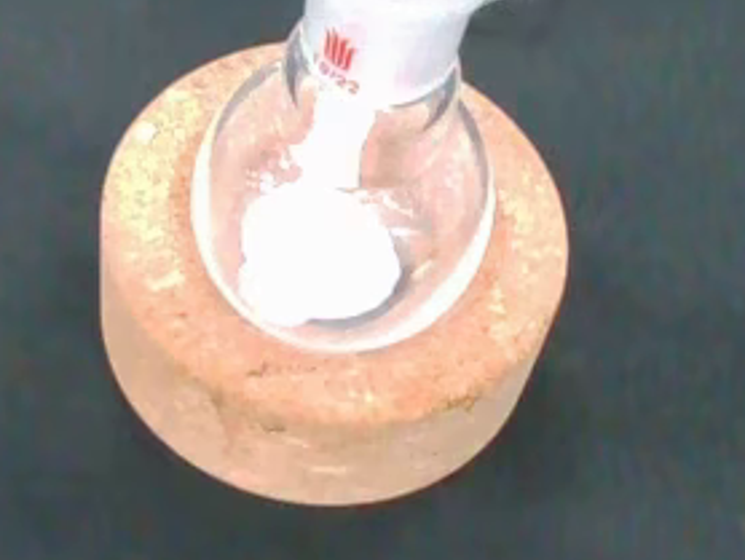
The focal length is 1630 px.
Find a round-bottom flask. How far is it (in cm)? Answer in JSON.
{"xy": [344, 221], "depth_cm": 25.5}
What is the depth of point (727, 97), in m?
0.332
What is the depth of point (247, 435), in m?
0.263
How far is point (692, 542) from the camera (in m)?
0.284
